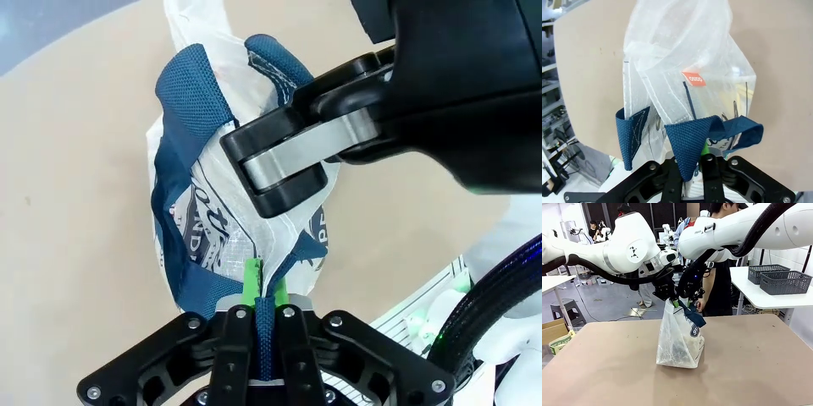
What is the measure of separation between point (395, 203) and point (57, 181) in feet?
1.65

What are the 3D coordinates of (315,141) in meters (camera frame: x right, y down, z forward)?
(0.014, -0.019, 0.082)

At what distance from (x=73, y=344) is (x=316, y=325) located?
1.262ft

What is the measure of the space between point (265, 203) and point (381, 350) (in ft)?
0.21

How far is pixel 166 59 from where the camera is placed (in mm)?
361

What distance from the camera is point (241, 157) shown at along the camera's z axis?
0.09 meters

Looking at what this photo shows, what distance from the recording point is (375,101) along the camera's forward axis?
7.2 centimetres

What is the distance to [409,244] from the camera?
0.49 meters

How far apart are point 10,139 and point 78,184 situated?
0.418 ft

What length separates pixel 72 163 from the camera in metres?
0.33

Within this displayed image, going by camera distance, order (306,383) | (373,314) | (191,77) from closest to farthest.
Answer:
(306,383) < (191,77) < (373,314)

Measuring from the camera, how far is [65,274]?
33.2cm

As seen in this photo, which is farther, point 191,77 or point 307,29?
point 307,29

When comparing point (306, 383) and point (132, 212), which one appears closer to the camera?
point (306, 383)

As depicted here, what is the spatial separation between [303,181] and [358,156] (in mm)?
18

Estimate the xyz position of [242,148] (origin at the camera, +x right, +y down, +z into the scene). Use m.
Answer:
(-0.006, -0.017, 0.086)

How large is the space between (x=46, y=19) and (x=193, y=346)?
47.9cm

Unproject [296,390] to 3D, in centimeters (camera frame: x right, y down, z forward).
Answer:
(0.9, 4.9, 7.2)

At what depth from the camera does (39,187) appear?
0.32 meters

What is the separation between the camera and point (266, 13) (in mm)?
398

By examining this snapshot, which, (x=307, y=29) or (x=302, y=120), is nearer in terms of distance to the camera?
(x=302, y=120)

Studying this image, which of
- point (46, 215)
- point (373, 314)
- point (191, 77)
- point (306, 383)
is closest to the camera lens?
point (306, 383)

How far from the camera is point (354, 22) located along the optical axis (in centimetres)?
44.6
